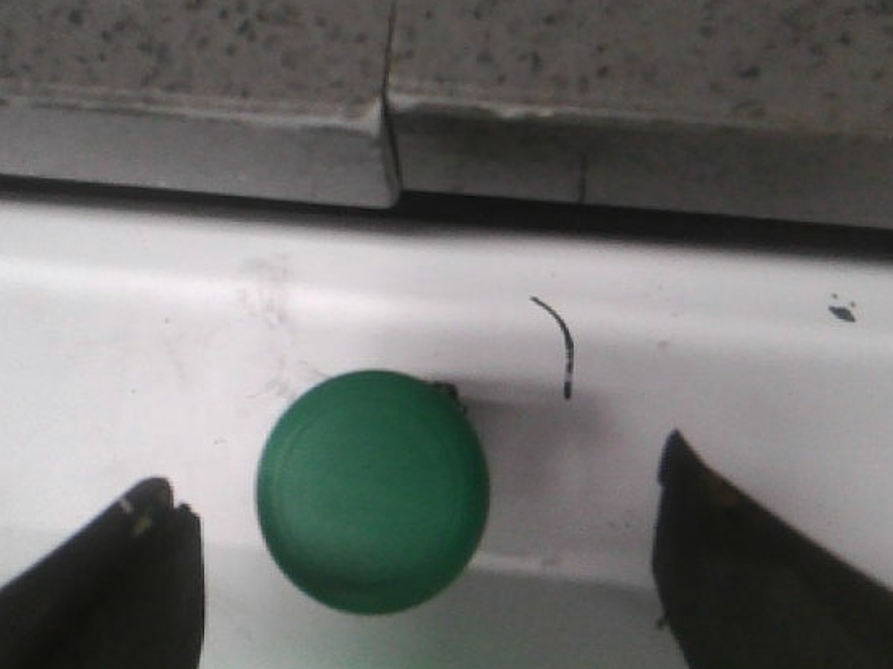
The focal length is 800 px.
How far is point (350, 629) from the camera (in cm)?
19.0
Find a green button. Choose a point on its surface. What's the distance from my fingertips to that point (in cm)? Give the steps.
Where the fingertips would meet: pixel (427, 530), depth: about 11.7 cm
Green button: pixel (373, 468), depth: about 13.1 cm
Forward = object depth - fingertip depth = 13.1 - 11.7 = 1.4 cm
Right of the fingertips: about -0.8 cm
Down from the fingertips: about -0.6 cm
Total distance = sqrt(forward^2 + right^2 + down^2) = sqrt(1.4^2 + (-0.8)^2 + (-0.6)^2) = 1.7 cm
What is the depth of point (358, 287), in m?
0.215
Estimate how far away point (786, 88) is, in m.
0.120
